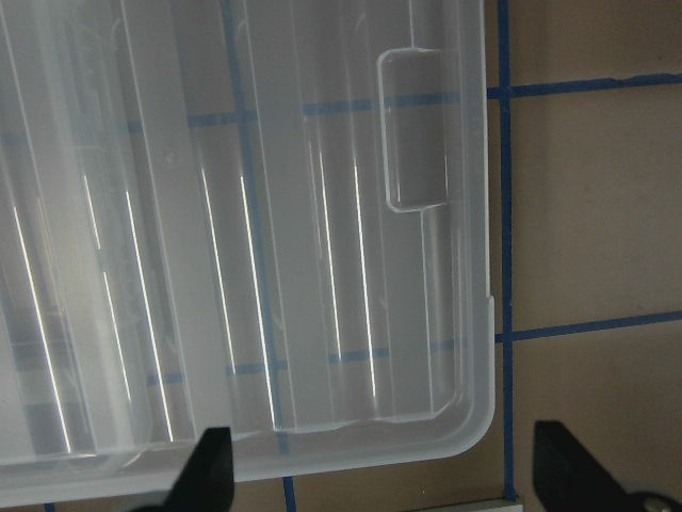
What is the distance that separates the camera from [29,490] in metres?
0.32

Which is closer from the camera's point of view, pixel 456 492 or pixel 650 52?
pixel 650 52

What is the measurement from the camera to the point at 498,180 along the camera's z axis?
1.542 ft

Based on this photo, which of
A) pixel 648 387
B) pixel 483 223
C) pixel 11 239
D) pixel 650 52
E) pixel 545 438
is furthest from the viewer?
pixel 648 387

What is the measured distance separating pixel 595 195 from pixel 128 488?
1.537 feet

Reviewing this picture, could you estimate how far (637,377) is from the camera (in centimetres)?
53.3

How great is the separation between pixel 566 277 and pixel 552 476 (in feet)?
1.33

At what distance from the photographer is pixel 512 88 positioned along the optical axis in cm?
45.2

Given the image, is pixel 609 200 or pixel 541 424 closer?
pixel 541 424

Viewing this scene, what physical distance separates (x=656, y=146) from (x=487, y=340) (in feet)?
1.03

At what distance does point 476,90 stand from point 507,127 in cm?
18.6

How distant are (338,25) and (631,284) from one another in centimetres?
38.4

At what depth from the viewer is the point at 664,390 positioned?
54.0 cm

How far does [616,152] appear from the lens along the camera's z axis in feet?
1.55

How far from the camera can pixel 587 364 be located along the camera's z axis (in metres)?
0.52

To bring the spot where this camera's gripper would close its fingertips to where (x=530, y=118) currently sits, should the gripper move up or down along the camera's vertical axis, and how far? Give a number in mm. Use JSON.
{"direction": "up", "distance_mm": 185}

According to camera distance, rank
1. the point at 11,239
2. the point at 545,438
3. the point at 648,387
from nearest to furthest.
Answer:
the point at 545,438, the point at 11,239, the point at 648,387

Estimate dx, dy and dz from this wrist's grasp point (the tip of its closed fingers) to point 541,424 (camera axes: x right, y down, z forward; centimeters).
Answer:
(4.5, -0.9, -1.8)

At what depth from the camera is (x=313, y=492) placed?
531 mm

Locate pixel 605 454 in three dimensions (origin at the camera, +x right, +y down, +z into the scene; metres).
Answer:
(0.294, 0.222, 0.552)

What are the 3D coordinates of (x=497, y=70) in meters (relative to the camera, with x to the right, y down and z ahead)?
(0.139, -0.167, 0.448)

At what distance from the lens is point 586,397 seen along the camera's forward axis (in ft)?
1.75

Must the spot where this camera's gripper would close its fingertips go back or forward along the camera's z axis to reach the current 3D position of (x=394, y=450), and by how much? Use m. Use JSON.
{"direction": "forward", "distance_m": 0.165}

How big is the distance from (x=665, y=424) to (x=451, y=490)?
251mm

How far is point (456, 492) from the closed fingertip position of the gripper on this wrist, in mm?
452

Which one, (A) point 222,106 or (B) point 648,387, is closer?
(A) point 222,106

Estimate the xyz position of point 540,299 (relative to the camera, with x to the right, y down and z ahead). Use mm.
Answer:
(200, 44, 502)
